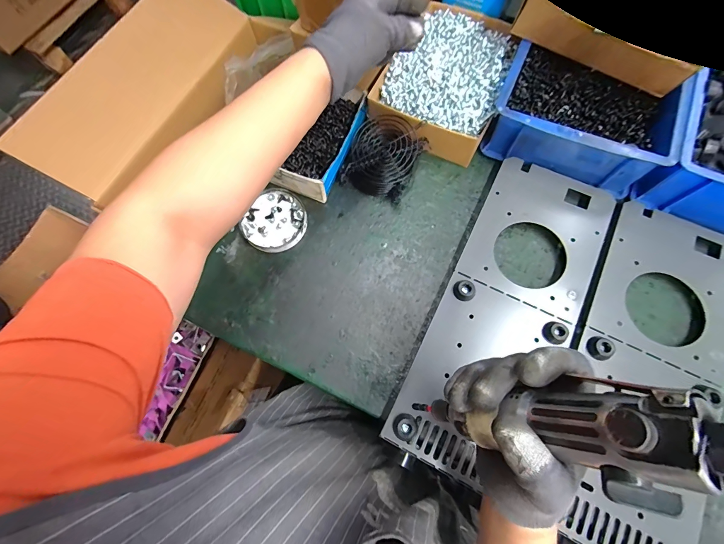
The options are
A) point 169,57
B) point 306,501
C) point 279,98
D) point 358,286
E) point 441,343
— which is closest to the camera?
point 306,501

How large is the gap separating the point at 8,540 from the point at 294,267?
31.9 centimetres

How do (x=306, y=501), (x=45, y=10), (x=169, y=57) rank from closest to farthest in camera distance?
(x=306, y=501), (x=169, y=57), (x=45, y=10)

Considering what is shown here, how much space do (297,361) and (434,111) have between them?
14.22 inches

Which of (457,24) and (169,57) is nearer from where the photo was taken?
(457,24)

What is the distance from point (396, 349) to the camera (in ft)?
1.269

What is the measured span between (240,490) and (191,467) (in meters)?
0.037

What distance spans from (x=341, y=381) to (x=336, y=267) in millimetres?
140

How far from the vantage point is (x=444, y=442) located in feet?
1.113

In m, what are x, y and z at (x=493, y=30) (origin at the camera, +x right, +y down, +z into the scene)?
(0.192, -0.353, 0.475)

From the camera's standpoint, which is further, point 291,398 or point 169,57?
point 169,57

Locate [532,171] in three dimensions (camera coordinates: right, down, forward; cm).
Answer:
(22.9, -13.5, 43.8)

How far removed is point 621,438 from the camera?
5.83 inches

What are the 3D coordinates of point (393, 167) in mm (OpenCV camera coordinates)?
(42, -141, 439)

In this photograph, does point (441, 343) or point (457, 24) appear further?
point (457, 24)

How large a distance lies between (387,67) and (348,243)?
25.2 centimetres

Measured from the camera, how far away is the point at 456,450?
1.103 feet

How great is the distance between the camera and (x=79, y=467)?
15.5 centimetres

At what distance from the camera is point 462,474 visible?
1.079ft

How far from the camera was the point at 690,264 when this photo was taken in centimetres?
39.4

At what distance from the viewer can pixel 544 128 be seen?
38.4 cm

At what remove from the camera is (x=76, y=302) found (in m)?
0.190

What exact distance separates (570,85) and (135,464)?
61.1 cm
